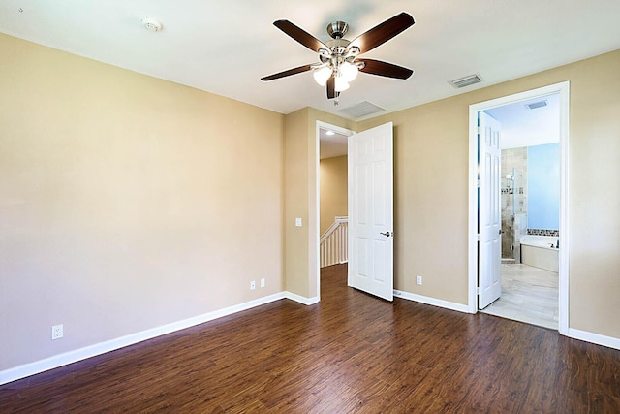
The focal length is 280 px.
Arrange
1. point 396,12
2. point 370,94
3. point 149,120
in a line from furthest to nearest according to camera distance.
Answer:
1. point 370,94
2. point 149,120
3. point 396,12

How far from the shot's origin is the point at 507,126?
198 inches

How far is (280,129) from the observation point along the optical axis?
14.0 feet

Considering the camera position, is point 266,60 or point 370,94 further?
point 370,94

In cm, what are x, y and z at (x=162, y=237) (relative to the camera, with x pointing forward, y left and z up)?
(308, 161, -33)

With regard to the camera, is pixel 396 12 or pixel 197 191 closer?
pixel 396 12

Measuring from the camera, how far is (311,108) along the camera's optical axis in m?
3.99

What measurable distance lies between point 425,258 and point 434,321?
885mm

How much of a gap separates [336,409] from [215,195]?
259cm

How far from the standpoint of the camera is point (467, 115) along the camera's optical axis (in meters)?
3.54

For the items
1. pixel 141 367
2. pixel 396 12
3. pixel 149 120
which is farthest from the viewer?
pixel 149 120

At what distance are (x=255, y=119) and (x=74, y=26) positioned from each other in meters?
2.05

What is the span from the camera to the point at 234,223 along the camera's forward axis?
3723 millimetres

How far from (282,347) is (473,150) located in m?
3.17

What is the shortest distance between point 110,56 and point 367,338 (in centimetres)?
371

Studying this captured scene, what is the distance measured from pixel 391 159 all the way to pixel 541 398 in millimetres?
2914

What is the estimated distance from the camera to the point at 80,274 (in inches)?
102

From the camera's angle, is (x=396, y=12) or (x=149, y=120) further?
(x=149, y=120)

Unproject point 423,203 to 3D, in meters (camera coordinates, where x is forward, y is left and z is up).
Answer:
(3.97, -1.60, 0.05)

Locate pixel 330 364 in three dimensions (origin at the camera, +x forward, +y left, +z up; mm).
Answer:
(2484, -183, -1379)

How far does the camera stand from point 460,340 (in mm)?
2875

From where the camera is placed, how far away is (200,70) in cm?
290

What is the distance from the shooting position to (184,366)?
2469 mm
